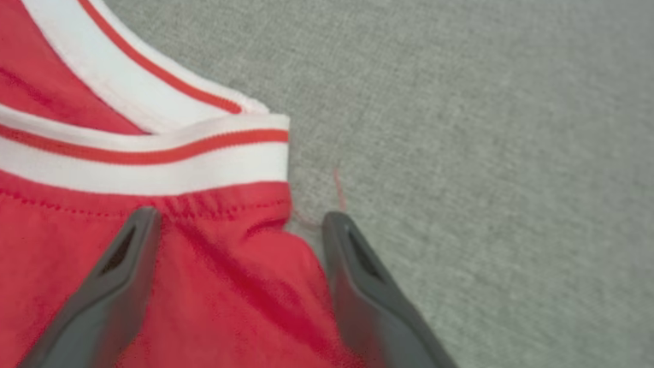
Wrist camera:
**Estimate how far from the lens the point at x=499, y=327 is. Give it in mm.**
About 102 mm.

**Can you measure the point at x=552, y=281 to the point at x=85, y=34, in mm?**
About 136 mm.

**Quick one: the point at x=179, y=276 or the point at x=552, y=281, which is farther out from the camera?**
The point at x=552, y=281.

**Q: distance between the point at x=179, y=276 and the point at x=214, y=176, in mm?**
About 24 mm.

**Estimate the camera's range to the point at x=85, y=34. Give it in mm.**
About 104 mm.

